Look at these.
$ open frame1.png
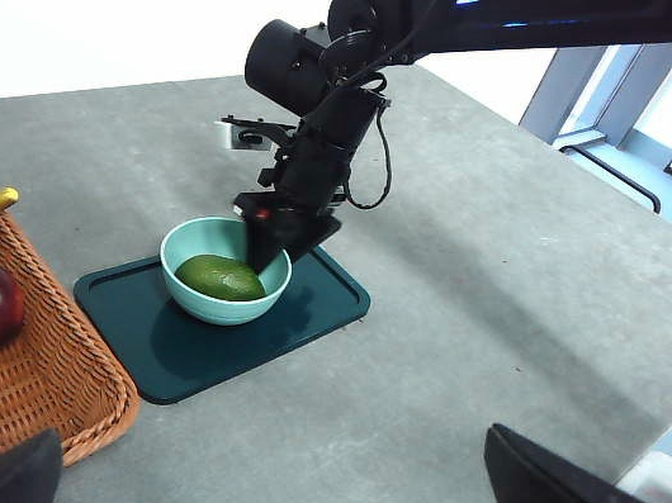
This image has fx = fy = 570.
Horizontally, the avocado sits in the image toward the left.
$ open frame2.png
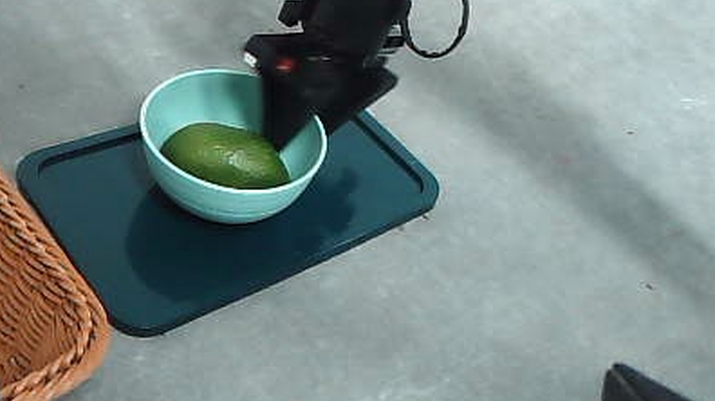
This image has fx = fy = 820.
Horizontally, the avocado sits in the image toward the left.
